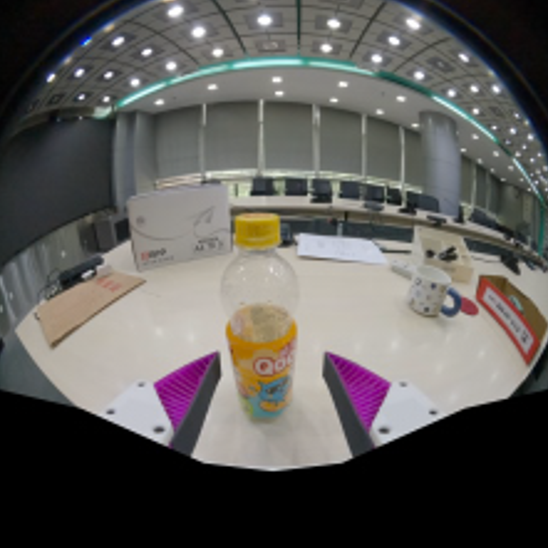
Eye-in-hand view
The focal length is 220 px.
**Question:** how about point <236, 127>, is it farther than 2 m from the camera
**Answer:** yes

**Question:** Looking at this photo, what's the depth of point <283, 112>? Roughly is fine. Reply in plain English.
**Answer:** I'd estimate 4.2 m.

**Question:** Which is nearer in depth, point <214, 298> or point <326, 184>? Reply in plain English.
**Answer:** Point <214, 298>.

